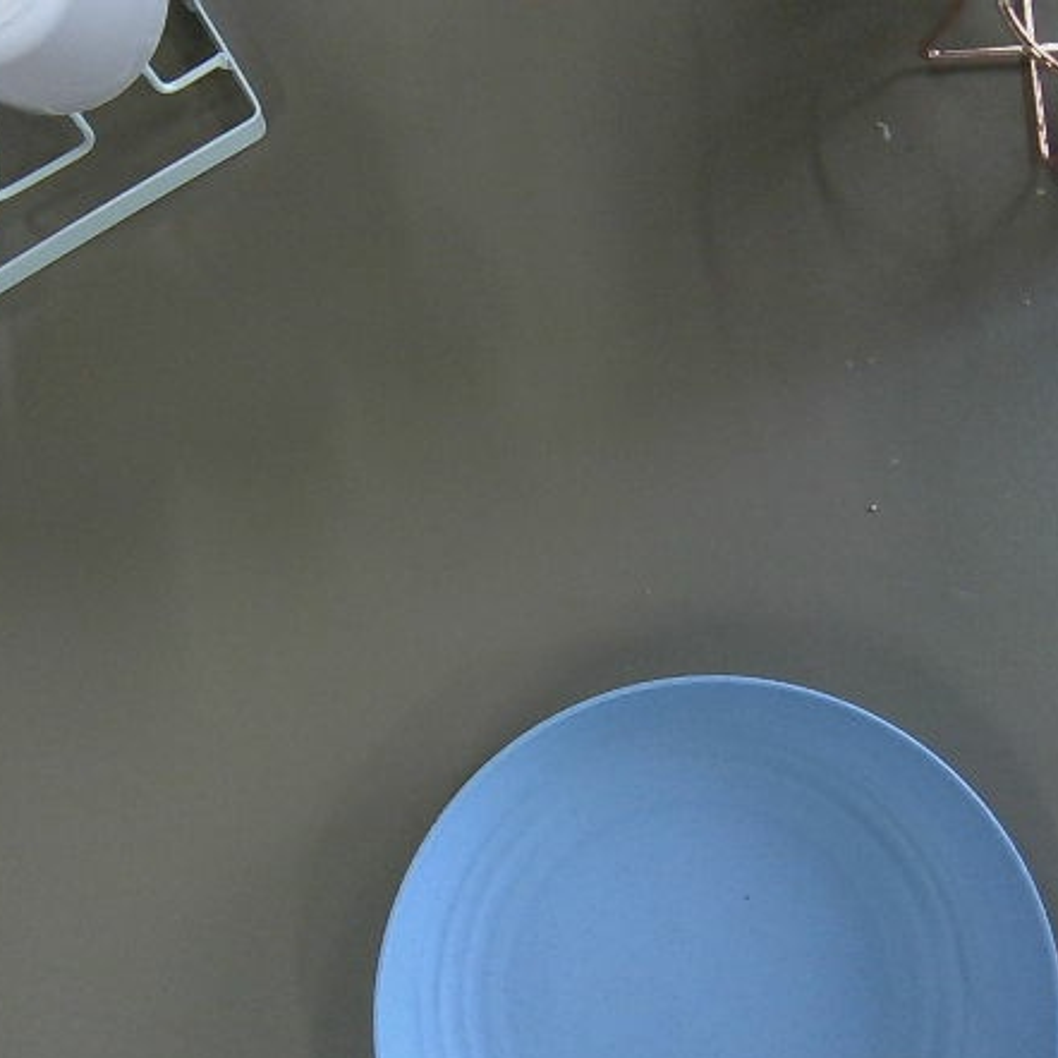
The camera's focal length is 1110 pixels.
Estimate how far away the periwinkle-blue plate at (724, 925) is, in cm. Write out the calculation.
True size ≈ 21.9 cm
Edge pixels: (391, 911), (1047, 911)
Apparent size = 1047 − 391 = 656 px
Distance from the camera = focal length × true size ÷ apparent size = 1110 × 21.9 ÷ 656 = 37.1 cm
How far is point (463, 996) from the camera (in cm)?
38.8
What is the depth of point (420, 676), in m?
0.398
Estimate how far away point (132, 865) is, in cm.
39.5
